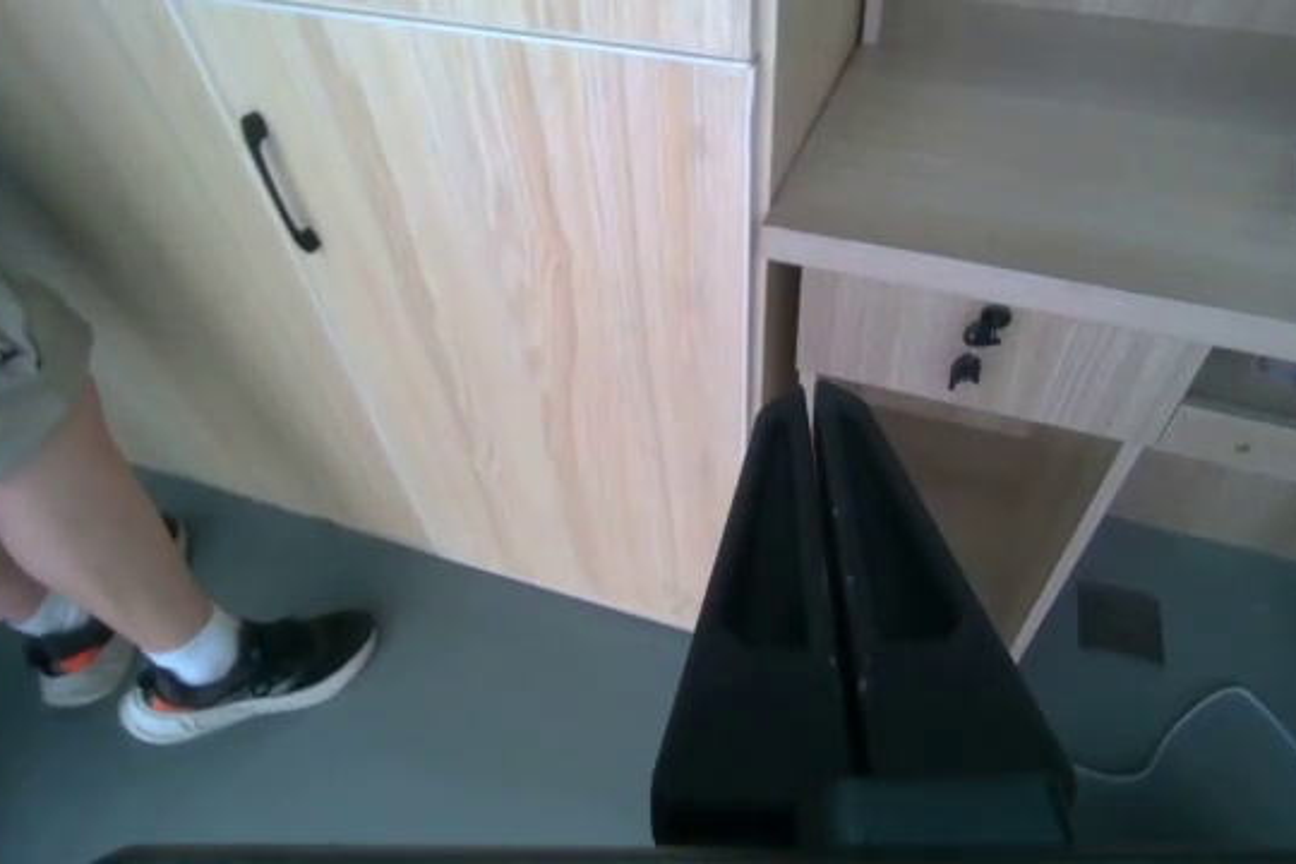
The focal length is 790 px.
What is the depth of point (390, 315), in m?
0.731
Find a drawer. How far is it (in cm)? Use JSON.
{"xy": [1086, 375], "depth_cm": 58.1}
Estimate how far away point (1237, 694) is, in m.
1.041
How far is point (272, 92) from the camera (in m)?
0.586
